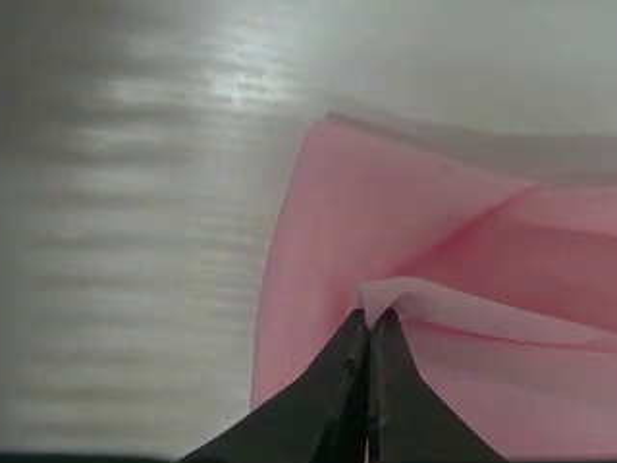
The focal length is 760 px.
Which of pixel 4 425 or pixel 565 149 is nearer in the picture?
pixel 565 149

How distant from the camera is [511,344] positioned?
197 mm

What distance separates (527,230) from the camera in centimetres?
18.8

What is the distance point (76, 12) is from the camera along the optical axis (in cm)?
18.5

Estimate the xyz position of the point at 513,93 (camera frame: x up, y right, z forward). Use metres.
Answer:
(0.034, 0.051, 0.182)

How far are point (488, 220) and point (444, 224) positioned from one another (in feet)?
0.04

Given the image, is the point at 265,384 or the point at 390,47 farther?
the point at 265,384

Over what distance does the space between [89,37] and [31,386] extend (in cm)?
9.3

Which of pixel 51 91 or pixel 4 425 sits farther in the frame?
pixel 4 425

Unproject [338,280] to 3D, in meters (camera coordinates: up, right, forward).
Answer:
(-0.013, 0.008, 0.195)

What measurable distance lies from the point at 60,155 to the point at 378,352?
11.2 cm

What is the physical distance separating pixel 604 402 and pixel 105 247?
0.14 m

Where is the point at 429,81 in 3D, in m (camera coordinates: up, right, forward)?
(0.037, 0.030, 0.183)

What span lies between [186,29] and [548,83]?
8.8cm

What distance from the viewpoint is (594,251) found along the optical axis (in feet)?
0.62

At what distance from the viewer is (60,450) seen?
0.22m

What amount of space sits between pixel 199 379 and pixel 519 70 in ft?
0.38

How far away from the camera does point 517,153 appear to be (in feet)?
0.61

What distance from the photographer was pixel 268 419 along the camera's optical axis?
0.299ft

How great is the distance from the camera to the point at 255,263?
198 mm

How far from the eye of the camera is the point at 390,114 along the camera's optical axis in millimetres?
186
